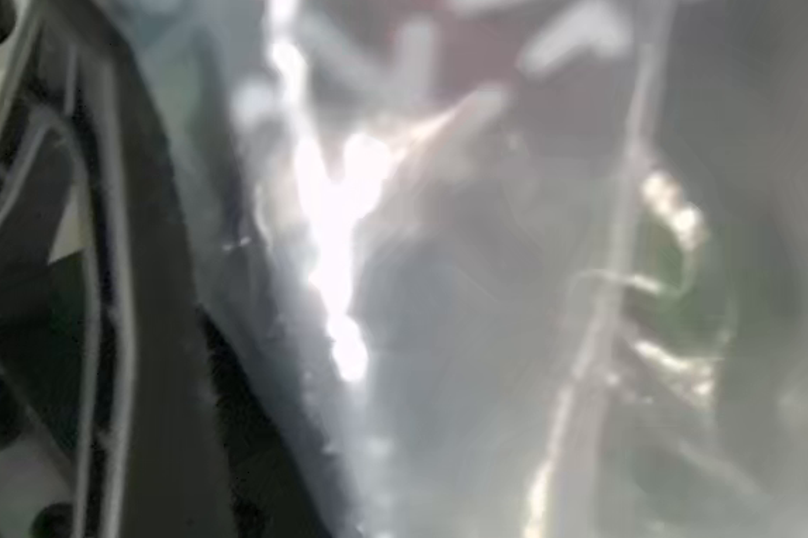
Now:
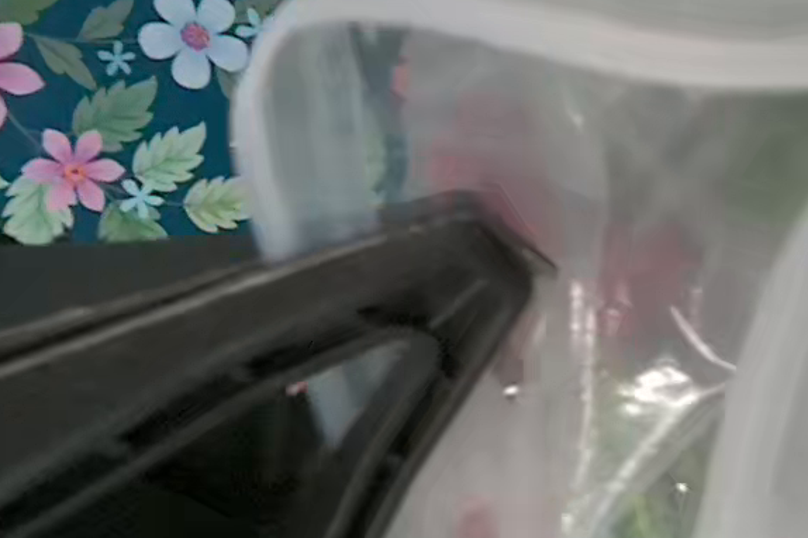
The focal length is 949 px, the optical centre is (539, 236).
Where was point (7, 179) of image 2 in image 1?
hidden
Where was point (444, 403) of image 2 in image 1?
moved
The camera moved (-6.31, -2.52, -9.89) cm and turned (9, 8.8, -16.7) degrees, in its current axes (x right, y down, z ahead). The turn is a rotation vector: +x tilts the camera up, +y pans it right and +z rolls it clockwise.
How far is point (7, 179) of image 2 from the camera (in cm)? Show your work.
In image 1: hidden, so can't triangulate
Depth ≈ 75.1 cm
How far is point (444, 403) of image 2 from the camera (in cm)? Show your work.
In image 1: it moved, so can't triangulate
Depth ≈ 12.7 cm
